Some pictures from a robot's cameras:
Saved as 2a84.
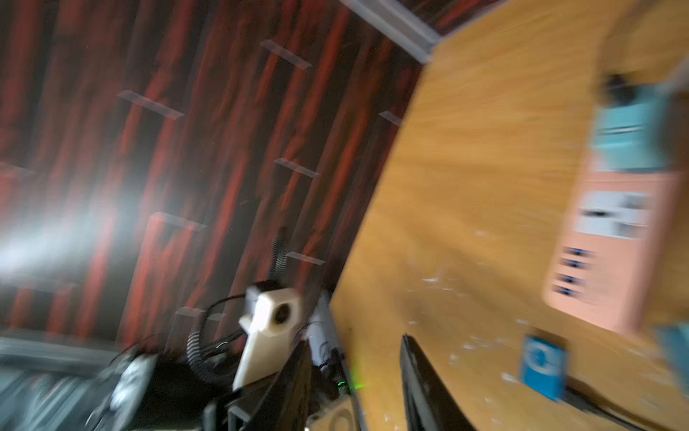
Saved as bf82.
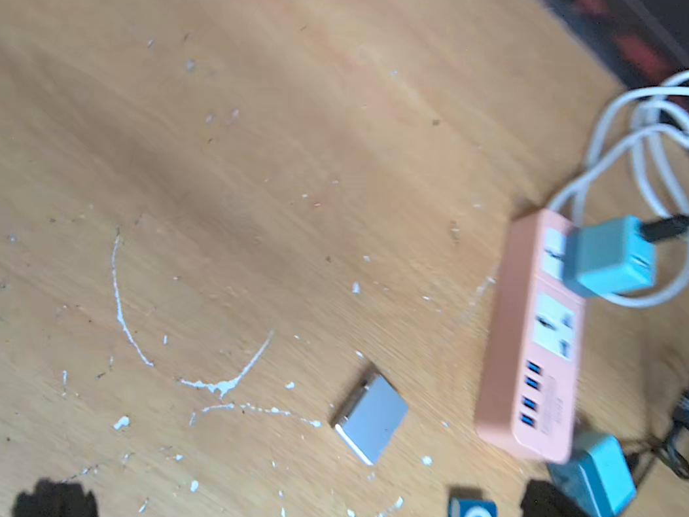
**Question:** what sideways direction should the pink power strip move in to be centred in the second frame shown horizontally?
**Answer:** Left.

